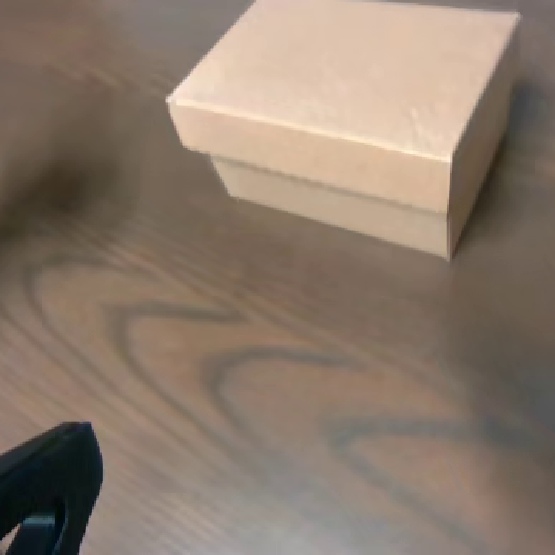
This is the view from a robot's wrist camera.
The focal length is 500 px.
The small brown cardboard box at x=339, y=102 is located 0.243 meters from the end effector's fingertips.
